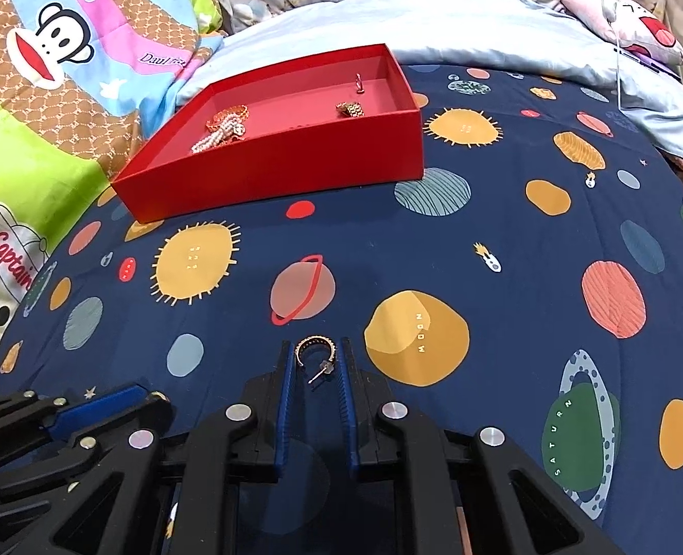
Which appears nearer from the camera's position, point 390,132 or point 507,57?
point 390,132

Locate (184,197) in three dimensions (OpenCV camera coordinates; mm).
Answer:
(-120, -62, 219)

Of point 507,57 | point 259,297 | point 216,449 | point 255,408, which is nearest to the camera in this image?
point 216,449

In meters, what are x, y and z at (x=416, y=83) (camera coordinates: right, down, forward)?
(0.092, -0.225, 0.317)

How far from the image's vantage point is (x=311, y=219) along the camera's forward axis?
0.200 m

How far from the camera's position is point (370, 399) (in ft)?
0.286

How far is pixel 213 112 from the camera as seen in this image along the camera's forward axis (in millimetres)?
361

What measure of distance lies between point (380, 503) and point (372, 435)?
0.167ft

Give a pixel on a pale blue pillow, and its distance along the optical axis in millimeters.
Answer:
(417, 24), 455 millimeters

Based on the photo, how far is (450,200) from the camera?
0.187 m

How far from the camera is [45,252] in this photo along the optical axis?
10.38 inches

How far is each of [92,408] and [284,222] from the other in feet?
0.521

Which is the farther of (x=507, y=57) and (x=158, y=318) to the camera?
(x=507, y=57)

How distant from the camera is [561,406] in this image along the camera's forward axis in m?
0.102

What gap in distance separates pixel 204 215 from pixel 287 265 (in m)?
0.096

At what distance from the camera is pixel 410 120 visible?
16.5 centimetres

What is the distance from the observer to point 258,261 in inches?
7.30

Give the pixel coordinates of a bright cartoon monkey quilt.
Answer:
[5, 81]

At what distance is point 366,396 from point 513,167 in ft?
0.642
